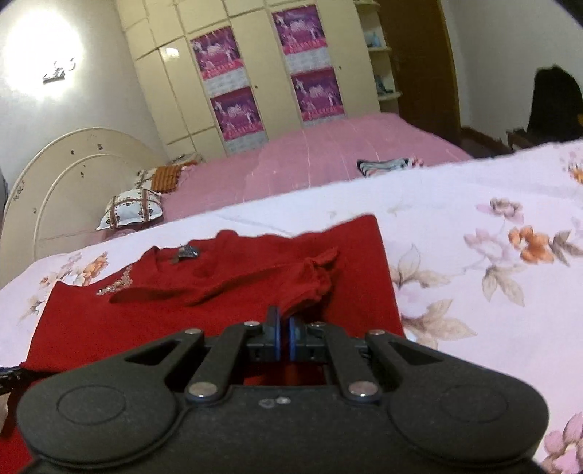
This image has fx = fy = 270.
**How far is the spot at (186, 133) located from the sleeve cuff at (321, 277)?**
Approx. 2.64 metres.

**How far is the spot at (214, 292) located from the spot at (298, 137)?**
Approx. 1.57 metres.

**How far is the spot at (393, 109) located from the spot at (443, 54)?**
Approx. 1.02 metres.

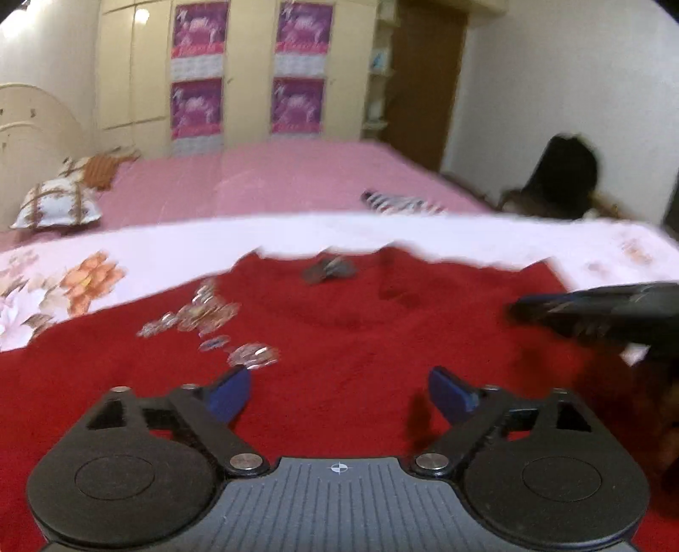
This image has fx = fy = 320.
**How far is the red knit garment at (340, 340) located from the pink bedcover at (276, 183)?**
Approx. 0.99 metres.

**How far is the dark chair at (565, 178) located from the spot at (371, 108)?**
Approx. 1.83 metres.

**How far is the spot at (391, 82) located from the spot at (186, 249)?**
Approx. 3.06 metres.

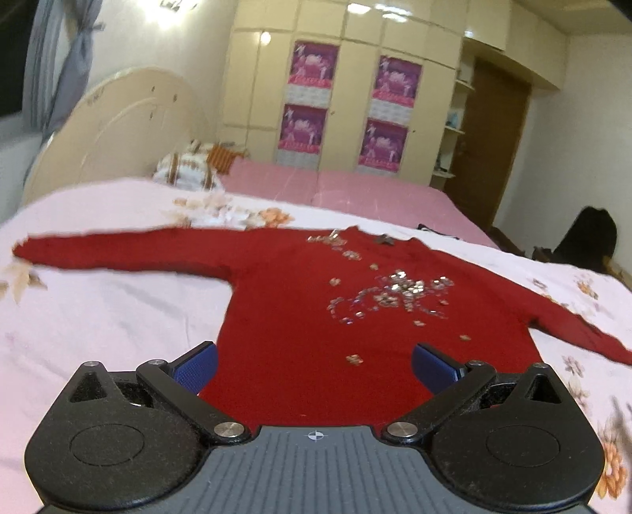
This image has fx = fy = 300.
**How far is the white flowered bedsheet at (99, 316) located from the pink cover at (347, 189)?**
Approx. 1.49 metres.

**How far is the brown door at (489, 138) located from the cream headboard at (115, 131)?**
Approx. 3.53 metres.

**How far is the spot at (243, 341) located from the small red sweater at (300, 301)?**
Approx. 0.09 metres.

